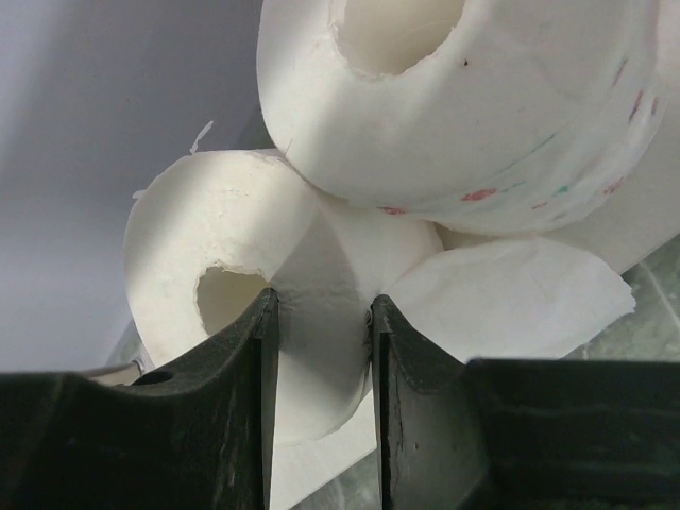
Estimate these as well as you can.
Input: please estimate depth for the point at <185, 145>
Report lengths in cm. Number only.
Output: 41.3
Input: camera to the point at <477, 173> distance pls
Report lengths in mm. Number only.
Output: 109
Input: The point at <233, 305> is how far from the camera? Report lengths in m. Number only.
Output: 0.163
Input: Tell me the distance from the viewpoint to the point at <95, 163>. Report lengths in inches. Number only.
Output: 14.9
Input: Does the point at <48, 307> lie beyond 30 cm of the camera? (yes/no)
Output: yes
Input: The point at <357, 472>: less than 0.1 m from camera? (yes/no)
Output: no
